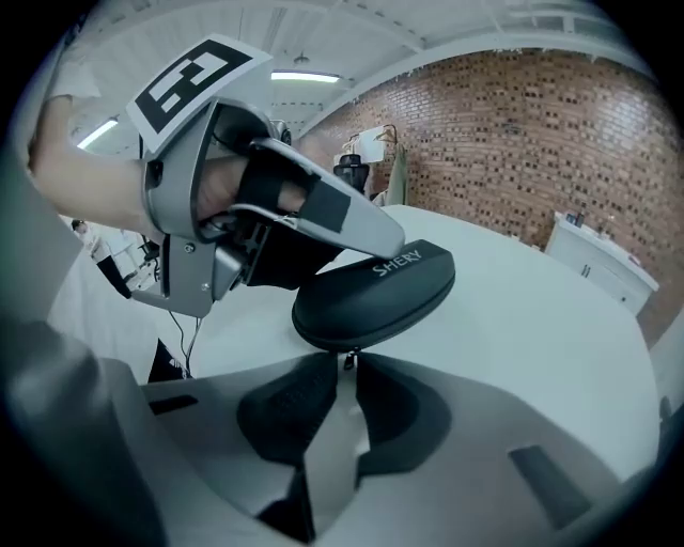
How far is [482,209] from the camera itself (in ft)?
4.520

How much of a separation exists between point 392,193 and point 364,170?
0.513 m

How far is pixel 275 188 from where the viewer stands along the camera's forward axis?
104 mm

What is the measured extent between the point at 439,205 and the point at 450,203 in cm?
15.3

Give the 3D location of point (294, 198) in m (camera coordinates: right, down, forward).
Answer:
(-0.036, -0.054, 0.106)

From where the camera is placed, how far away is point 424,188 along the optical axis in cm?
190.9

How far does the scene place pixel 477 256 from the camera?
0.235 m

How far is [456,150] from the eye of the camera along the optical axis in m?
1.332

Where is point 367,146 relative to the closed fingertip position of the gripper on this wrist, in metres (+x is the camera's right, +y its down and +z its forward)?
(0.317, -1.847, 1.814)

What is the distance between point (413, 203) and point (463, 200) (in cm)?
75.6

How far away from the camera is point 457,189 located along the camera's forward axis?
1.533 metres

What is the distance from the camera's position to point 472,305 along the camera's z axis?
0.155 metres

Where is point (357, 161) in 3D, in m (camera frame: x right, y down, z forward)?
(0.161, -1.457, 1.845)

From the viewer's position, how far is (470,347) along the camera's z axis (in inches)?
4.50

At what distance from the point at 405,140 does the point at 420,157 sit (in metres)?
0.367

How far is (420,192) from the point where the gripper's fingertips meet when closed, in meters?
2.466

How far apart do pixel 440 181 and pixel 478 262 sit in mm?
2083

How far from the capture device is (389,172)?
2.279 m

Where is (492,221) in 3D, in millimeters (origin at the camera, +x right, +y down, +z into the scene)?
(1565, -562, 1326)

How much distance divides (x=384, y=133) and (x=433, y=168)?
29.55 inches
